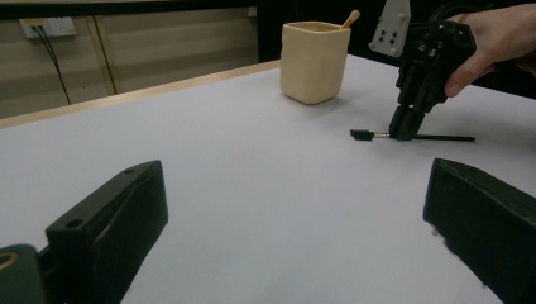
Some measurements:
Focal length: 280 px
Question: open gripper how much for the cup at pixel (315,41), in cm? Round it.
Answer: 10 centimeters

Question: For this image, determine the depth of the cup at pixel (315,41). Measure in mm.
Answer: 378 millimeters

